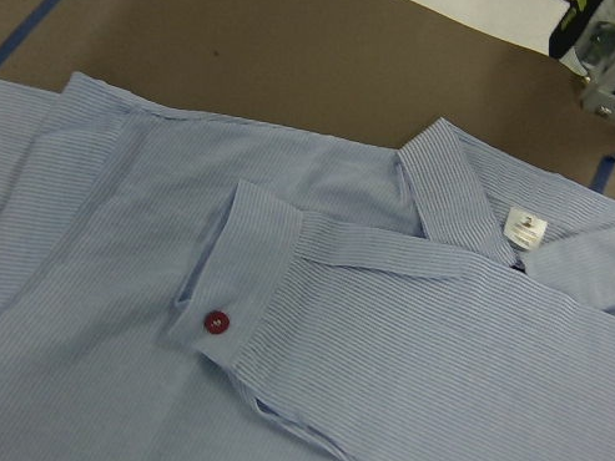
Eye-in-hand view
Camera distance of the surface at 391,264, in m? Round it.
0.35
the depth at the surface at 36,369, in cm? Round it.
32
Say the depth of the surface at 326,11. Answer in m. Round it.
0.42
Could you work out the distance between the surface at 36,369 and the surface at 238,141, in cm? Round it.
18
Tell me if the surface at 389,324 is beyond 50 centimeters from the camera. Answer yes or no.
No
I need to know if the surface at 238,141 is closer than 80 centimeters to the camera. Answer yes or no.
Yes
